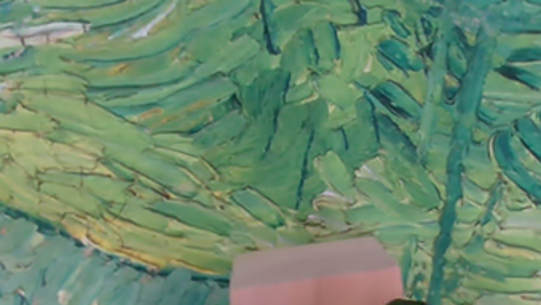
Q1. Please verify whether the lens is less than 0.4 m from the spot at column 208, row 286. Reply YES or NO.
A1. YES

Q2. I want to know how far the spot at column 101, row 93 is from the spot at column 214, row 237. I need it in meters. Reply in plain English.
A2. Roughly 0.075 m.

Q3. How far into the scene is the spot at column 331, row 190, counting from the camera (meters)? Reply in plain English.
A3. 0.301 m, roughly.

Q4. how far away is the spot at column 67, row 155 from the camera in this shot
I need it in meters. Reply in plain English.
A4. 0.299 m, roughly.

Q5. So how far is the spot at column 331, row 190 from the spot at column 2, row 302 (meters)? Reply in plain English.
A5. Roughly 0.140 m.

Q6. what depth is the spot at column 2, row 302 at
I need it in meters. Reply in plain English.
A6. 0.302 m.

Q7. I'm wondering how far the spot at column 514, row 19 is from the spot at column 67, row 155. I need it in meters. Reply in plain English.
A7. I'd say 0.193 m.

